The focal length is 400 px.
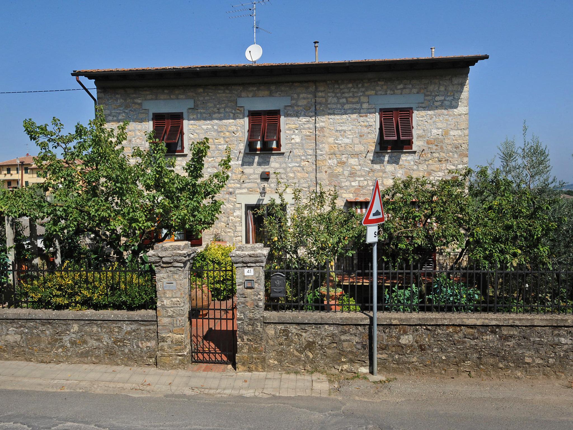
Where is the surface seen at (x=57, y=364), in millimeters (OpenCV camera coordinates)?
(-3761, 2456, 6598)

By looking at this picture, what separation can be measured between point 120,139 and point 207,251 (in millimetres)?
3766

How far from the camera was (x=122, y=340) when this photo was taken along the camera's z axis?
6.49m

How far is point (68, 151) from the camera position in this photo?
26.8ft

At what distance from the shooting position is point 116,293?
263 inches

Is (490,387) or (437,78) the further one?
(437,78)

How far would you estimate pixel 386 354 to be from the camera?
622cm

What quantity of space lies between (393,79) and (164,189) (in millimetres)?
7321

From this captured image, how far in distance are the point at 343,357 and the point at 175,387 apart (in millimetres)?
2556

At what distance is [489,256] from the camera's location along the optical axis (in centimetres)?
753

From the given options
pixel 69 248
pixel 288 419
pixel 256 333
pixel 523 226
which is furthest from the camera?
pixel 69 248

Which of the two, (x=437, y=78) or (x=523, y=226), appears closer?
(x=523, y=226)

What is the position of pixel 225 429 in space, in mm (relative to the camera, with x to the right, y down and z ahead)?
(-737, 2570, 4820)

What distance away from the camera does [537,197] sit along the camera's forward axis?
7.92 metres

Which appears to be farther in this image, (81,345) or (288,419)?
(81,345)

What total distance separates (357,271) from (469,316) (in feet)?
5.94

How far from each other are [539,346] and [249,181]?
8198mm

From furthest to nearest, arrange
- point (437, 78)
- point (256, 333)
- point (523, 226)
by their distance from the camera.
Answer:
point (437, 78) → point (523, 226) → point (256, 333)

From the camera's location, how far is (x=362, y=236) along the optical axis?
8.27 metres

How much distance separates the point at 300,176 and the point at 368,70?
139 inches

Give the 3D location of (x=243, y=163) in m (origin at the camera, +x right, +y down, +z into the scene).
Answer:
(-1.28, -1.51, 11.91)

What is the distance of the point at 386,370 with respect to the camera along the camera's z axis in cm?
624

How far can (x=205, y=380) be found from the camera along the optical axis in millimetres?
6094
